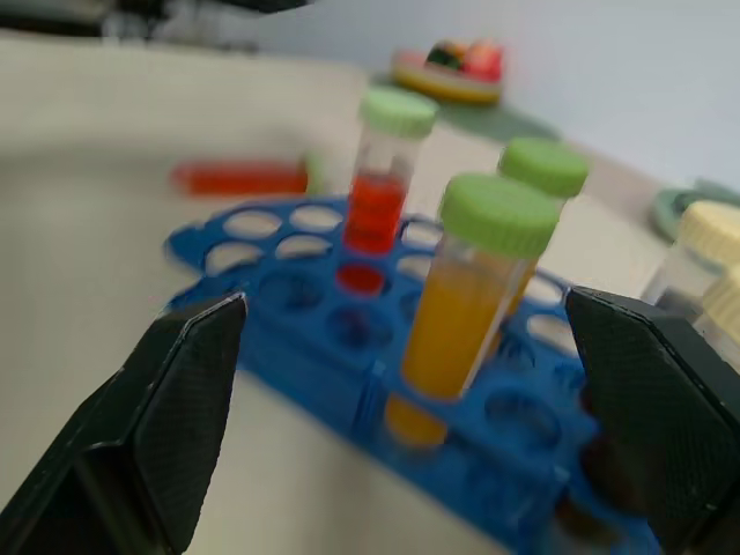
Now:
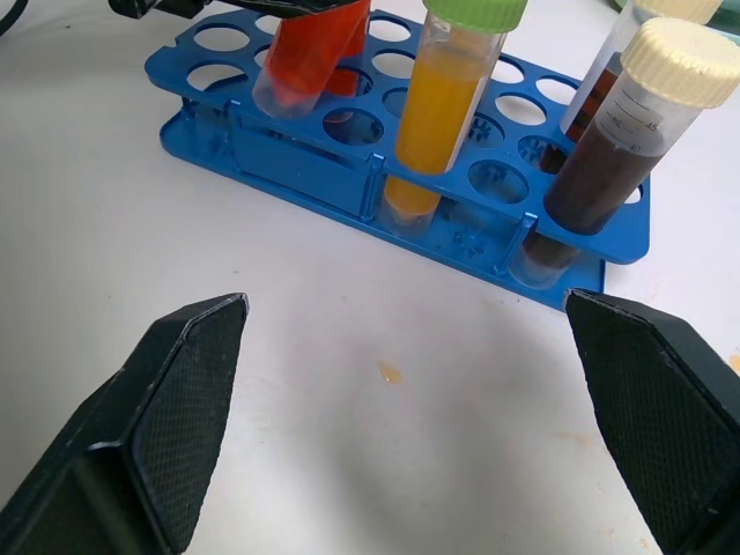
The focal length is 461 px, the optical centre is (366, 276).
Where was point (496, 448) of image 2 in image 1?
out of view
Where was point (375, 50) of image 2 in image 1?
[404, 253]
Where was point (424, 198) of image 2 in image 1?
[430, 425]
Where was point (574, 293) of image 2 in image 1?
on the gripper
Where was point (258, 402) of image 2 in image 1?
out of view
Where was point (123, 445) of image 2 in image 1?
on the gripper
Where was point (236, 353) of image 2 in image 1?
on the gripper
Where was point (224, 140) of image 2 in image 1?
hidden
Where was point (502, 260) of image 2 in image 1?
[524, 523]
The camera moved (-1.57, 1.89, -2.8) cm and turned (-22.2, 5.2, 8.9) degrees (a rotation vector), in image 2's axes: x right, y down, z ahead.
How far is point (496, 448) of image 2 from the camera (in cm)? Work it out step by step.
In image 1: out of view, so can't triangulate
Estimated depth ≈ 17.7 cm
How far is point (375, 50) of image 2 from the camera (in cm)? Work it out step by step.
In image 1: (404, 253)
Lens distortion: small
With the camera's turn undone = (404, 253) rotated by (22.2, -5.2, -8.9) degrees = (344, 58)
Parallax in x = 344 − 375 = -31 px
Pixels from centre = 344 − 366 = -22 px
Depth = (focal length × move right − pixels from centre × move ahead) ÷ parallax = (461 × (-1.57) − (-22) × (-2.8)) ÷ (-31) = (-723.77 − 61.6) ÷ (-31) = -785.37 ÷ (-31) = 25.3 cm
